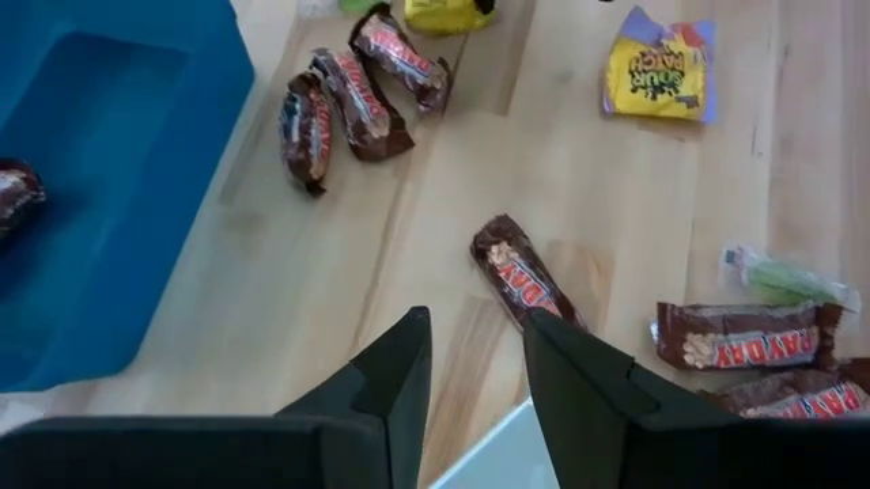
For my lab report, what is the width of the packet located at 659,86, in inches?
2.7 in
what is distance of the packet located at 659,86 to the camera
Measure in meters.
0.292 m
